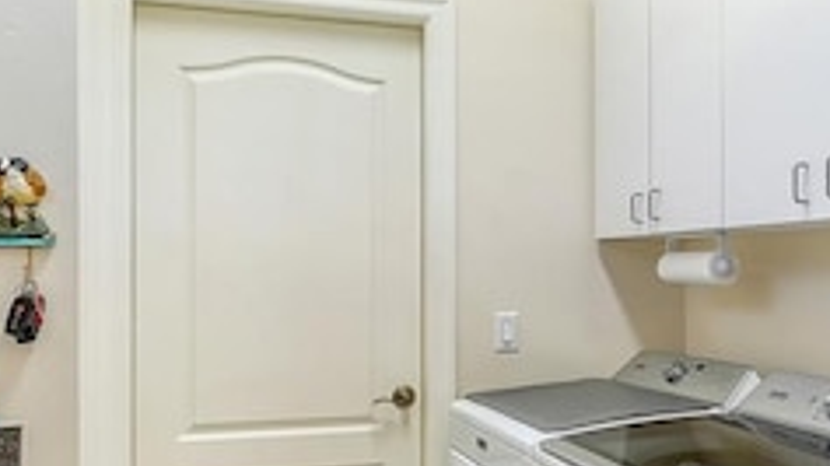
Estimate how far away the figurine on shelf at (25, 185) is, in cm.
154.8
